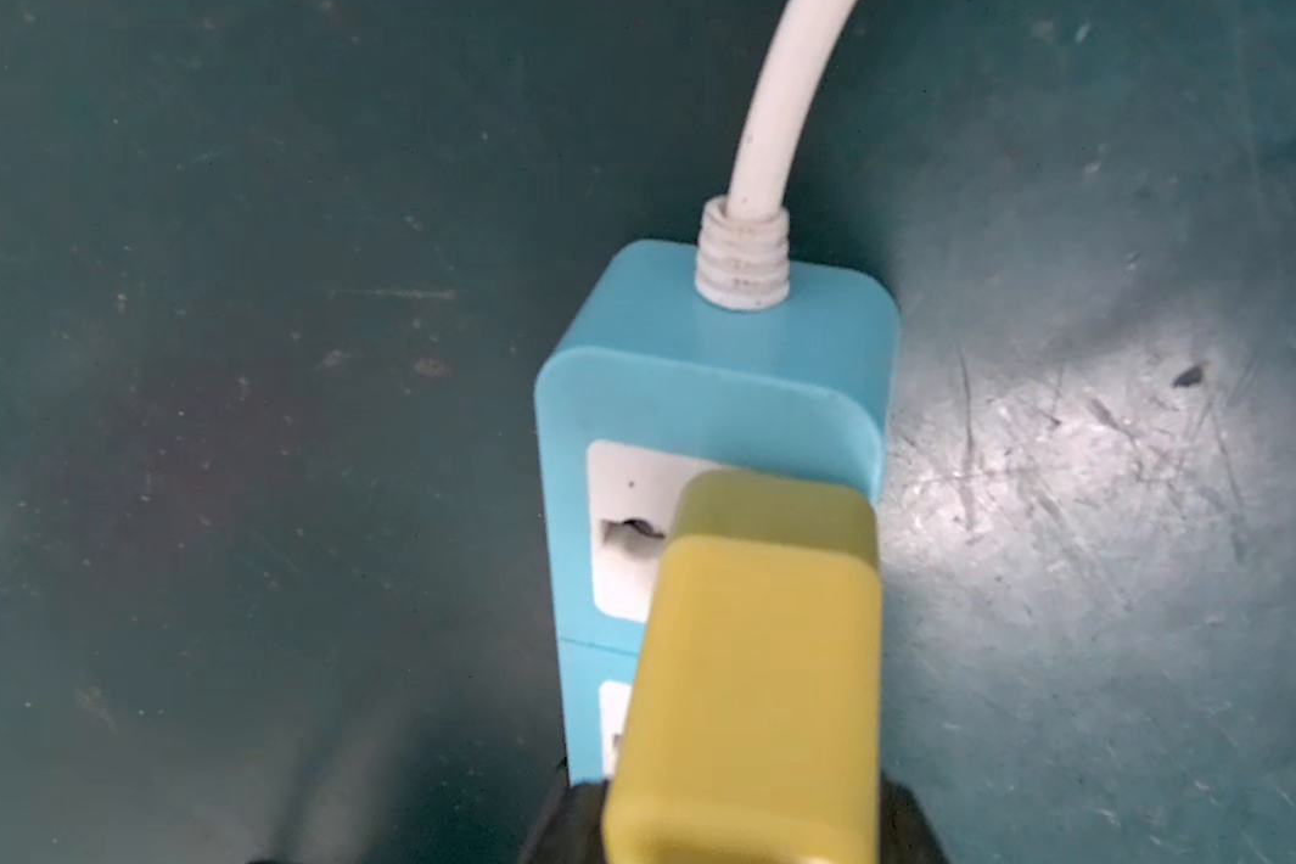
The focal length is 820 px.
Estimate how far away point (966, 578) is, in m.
0.152
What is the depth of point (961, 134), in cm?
11.4
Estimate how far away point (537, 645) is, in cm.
19.2
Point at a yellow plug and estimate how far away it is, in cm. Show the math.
Position in the image: (745, 785)
Edges: (626, 719), (878, 772)
Span in pixels = sqrt((878 - 626)^2 + (772 - 719)^2) = 258 px
Physical span ≈ 2.3 cm
Depth = focal length * physical span / span in pixels = 820 * 2.3 / 258 = 7.3 cm
